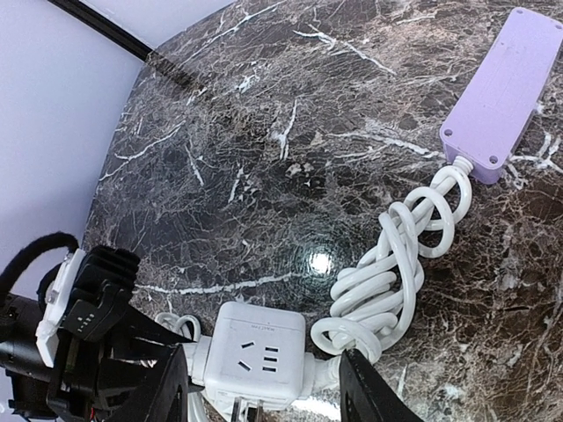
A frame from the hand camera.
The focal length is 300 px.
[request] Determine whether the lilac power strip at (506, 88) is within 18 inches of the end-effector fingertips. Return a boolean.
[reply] True
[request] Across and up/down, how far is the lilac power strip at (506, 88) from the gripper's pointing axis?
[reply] Right: 6.3 inches; up: 3.9 inches
